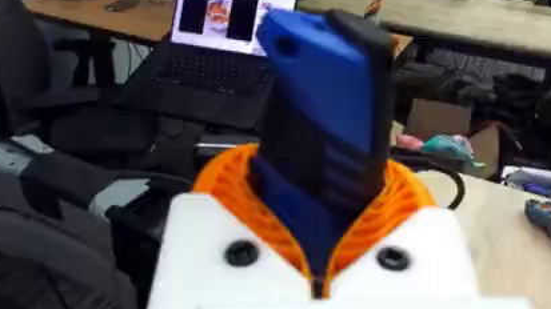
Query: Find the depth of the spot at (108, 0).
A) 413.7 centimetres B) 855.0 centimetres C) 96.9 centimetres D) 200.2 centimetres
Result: D)
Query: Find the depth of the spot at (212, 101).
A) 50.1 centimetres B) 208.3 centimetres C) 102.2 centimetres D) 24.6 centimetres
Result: C)
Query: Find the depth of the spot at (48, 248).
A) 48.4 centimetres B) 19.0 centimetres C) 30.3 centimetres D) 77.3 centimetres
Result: A)
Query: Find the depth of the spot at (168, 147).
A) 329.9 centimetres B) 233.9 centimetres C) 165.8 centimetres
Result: B)
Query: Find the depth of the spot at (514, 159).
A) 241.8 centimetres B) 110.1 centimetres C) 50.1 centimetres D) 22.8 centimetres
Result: B)
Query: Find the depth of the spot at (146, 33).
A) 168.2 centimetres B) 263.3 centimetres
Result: A)
